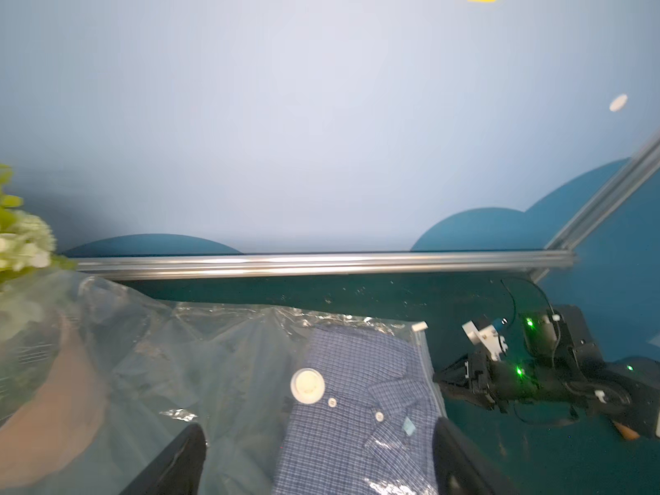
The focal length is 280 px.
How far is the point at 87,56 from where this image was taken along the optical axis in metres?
0.311

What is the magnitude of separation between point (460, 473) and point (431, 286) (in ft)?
2.047

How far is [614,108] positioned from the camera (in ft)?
1.564

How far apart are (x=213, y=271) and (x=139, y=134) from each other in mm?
243

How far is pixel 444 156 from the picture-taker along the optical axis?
491mm

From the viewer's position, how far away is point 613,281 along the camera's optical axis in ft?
2.034

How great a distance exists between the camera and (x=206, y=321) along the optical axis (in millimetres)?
490

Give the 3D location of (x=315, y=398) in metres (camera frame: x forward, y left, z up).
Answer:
(0.448, 0.024, -0.231)

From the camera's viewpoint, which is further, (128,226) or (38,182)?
(128,226)

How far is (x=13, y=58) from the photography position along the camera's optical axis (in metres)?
0.297

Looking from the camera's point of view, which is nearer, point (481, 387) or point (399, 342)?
point (481, 387)

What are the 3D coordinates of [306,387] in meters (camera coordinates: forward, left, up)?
(0.458, 0.040, -0.219)

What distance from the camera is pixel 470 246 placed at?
0.679 m

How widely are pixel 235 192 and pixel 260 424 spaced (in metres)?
0.358

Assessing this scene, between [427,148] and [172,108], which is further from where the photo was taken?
[427,148]

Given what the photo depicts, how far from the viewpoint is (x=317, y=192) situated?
0.511 metres

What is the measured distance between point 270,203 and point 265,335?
0.228 metres

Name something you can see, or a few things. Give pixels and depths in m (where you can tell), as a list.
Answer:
- clear vacuum bag (183, 356)
- folded blue checked shirt (355, 407): 0.443 m
